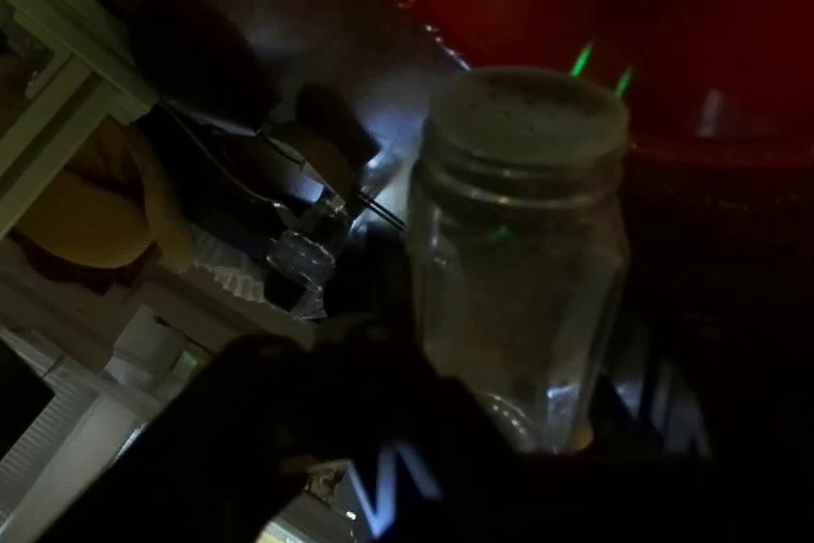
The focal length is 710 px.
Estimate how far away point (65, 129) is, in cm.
47.3
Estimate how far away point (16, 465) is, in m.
2.380
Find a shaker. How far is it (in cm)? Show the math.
Location: (523, 226)
Endpoints: (409, 260), (627, 260)
Size in the image = 627 - 409 = 218 px
Physical size ≈ 4.4 cm
Depth = focal length * physical size / size in the image = 710 * 4.4 / 218 = 14.3 cm
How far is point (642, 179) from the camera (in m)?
0.314
